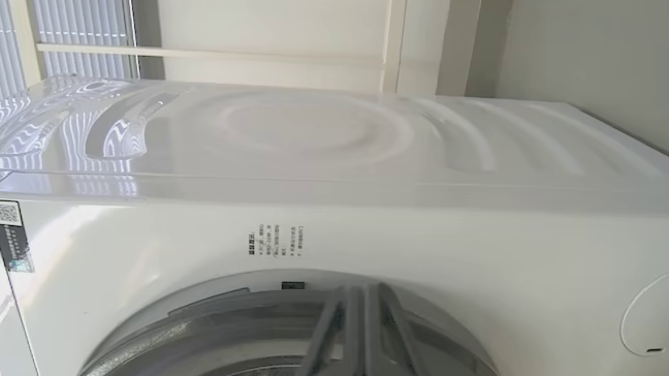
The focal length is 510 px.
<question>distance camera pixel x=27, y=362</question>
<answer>Approximately 40.6 cm.</answer>
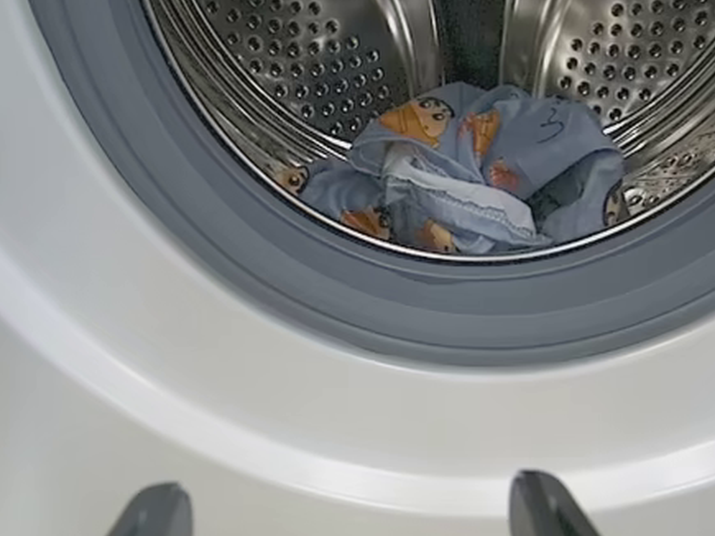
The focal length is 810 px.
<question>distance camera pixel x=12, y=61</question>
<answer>Approximately 28.7 cm.</answer>
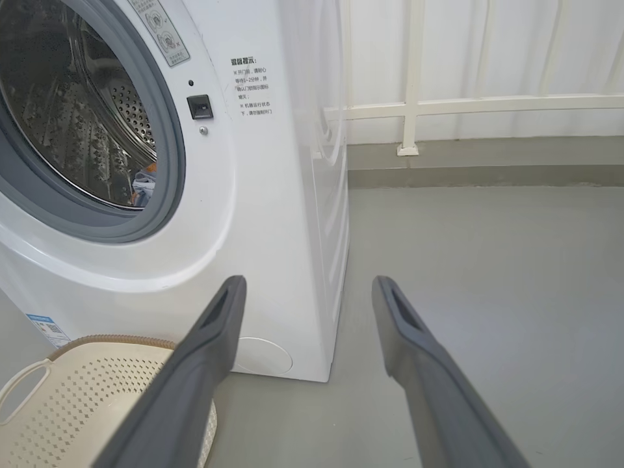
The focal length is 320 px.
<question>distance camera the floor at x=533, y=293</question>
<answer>Approximately 65.6 cm.</answer>
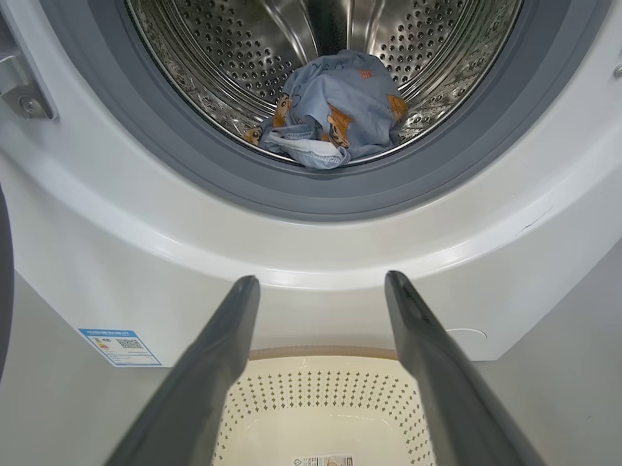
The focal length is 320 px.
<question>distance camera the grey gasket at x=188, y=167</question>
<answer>Approximately 23.4 cm.</answer>
